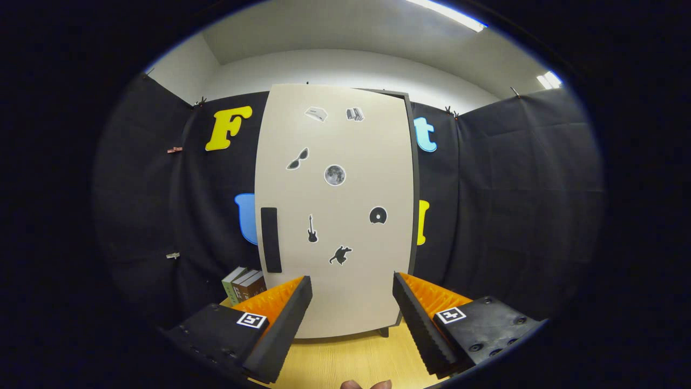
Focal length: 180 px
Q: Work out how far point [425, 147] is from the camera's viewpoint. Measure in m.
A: approximately 0.831 m
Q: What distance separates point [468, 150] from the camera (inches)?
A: approximately 31.4 in
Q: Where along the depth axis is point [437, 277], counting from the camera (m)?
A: approximately 0.871 m
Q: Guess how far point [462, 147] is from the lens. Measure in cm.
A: approximately 83.8 cm
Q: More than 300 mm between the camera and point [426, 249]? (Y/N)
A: Y
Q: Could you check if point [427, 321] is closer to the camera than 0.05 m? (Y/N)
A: N
